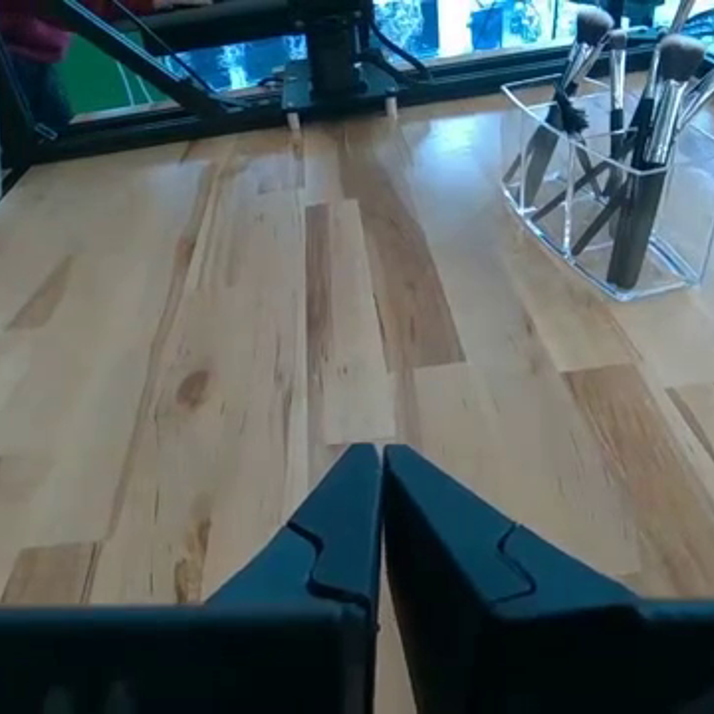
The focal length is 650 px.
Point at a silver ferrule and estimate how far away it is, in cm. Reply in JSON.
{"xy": [669, 100], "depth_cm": 34.6}
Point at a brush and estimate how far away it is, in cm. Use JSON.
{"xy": [679, 48], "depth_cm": 34.3}
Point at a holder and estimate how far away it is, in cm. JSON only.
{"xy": [621, 215], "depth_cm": 36.1}
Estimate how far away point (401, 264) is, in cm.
43.4
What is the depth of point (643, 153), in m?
0.353
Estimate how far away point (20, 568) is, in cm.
27.6
